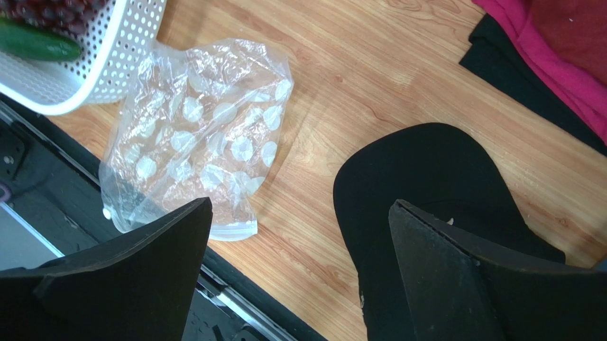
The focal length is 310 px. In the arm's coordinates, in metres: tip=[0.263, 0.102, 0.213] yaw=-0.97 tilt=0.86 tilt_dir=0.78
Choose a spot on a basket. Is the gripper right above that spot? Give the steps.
Basket: pixel (51, 86)
Spot straight below the gripper: (338, 178)
Error right in the picture ~ -0.370 m
Error up in the picture ~ 0.120 m
Picture right, in the arm's axes = (cos(yaw), sin(yaw)) = (cos(-0.97), sin(-0.97)) = (0.565, -0.825)
Picture up, in the arm's axes = (-sin(yaw), cos(yaw)) = (0.825, 0.565)
Move = error right * picture right + error up * picture up = -0.370 * (0.565, -0.825) + 0.120 * (0.825, 0.565) = (-0.110, 0.373) m
Target = tip + move = (0.263, 0.102) + (-0.110, 0.373) = (0.153, 0.475) m
Length of the move = sqrt((-0.110)**2 + 0.373**2) = 0.389 m
Lined up (within 0.02 m)? 0.389 >= 0.02, so no
